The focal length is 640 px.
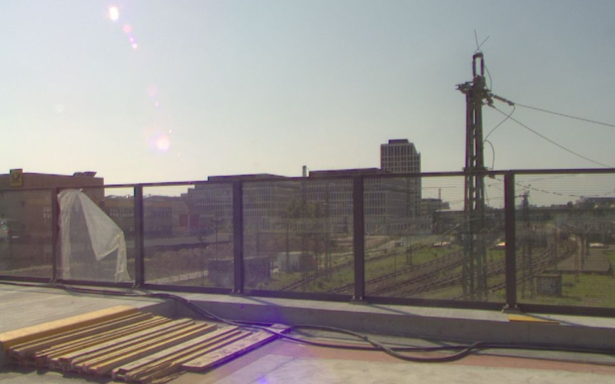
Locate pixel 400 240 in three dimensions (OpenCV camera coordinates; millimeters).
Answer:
(1303, 675, 9535)

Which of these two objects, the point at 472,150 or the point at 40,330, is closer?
the point at 40,330

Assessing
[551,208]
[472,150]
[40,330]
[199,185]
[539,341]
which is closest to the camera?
[40,330]

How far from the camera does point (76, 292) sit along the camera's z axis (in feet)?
35.0

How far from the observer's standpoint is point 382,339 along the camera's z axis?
834cm

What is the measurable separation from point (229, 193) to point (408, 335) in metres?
3.61

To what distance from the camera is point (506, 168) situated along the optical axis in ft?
30.4

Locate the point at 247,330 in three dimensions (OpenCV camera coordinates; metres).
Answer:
(-0.85, 1.85, 8.84)

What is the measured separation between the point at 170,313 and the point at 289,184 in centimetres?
268

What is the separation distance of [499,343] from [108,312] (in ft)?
16.6

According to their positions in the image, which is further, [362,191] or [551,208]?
[362,191]

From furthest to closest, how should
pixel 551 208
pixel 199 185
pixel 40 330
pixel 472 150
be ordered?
1. pixel 472 150
2. pixel 199 185
3. pixel 551 208
4. pixel 40 330

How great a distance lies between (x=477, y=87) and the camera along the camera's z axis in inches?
784

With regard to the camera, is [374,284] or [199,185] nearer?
[374,284]

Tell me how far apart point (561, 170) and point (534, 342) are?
2214 mm

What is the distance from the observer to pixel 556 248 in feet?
29.1

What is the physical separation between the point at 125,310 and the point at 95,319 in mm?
756

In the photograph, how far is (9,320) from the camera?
789 cm

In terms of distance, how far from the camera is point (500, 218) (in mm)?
9128

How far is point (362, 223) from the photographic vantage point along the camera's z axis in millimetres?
9577

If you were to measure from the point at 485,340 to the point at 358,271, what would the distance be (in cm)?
199

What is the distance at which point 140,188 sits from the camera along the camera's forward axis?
11038mm

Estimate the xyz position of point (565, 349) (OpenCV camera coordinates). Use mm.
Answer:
(2979, 1799, 8083)
